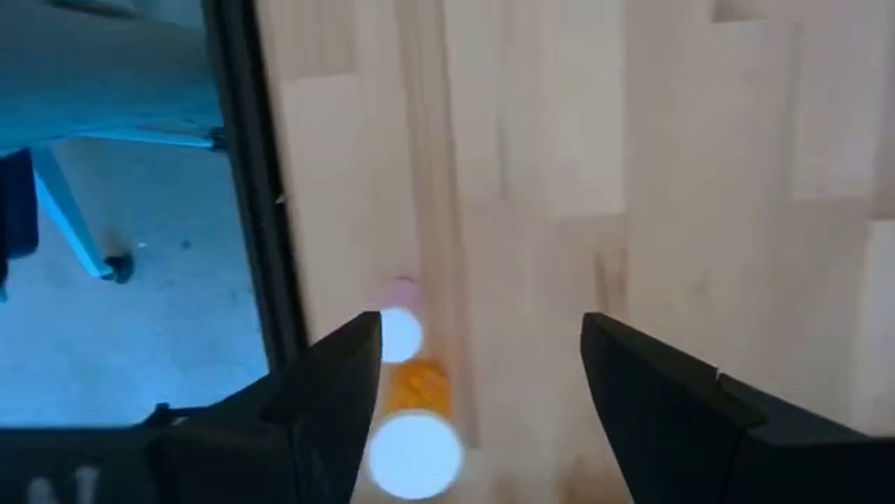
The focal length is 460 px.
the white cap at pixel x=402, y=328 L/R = left
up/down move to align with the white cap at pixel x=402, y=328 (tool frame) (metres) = down by 0.052
